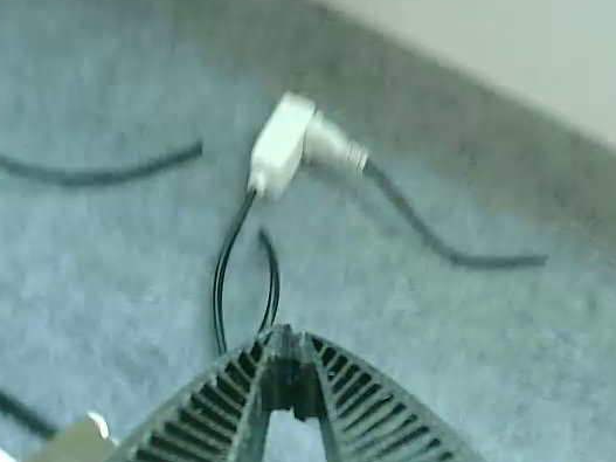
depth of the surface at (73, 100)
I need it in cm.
33.0 centimetres
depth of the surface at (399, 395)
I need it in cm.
9.8 centimetres
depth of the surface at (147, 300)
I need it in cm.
26.9 centimetres
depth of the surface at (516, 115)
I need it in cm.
37.2 centimetres
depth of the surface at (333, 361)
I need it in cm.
10.9 centimetres
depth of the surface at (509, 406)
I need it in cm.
25.9 centimetres
